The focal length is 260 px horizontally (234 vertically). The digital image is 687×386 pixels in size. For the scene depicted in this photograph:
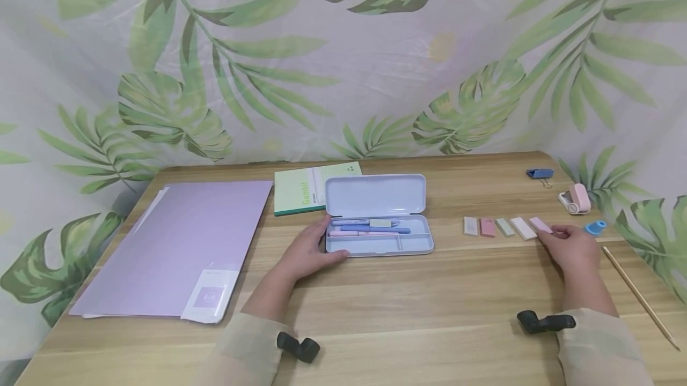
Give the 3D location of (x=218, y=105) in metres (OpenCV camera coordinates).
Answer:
(-0.258, -0.184, 0.490)

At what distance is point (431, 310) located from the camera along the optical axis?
424mm

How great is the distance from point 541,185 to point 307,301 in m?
0.585

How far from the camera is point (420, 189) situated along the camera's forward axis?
52.9 centimetres

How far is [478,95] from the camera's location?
0.538 meters

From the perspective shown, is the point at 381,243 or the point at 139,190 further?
the point at 139,190

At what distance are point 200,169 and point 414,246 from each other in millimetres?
558

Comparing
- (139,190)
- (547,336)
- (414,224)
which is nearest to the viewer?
(547,336)

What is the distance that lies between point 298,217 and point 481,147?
498 millimetres

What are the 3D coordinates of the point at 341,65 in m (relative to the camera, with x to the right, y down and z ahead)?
(-0.026, -0.254, 0.464)

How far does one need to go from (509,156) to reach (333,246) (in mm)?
549

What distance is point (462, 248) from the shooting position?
498 mm

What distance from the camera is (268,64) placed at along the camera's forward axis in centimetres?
45.6

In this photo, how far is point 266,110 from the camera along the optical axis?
20.78 inches

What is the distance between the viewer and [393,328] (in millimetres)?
404

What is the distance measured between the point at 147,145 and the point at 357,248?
0.541 metres

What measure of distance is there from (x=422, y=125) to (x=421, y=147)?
7.8 centimetres

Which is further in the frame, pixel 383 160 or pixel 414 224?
pixel 383 160

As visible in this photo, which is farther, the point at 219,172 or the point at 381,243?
the point at 219,172

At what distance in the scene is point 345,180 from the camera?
52.7 centimetres

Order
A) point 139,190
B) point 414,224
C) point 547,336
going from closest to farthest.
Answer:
1. point 547,336
2. point 414,224
3. point 139,190

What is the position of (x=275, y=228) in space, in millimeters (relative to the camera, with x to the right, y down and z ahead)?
(-164, 80, 529)

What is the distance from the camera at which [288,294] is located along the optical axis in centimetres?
40.6
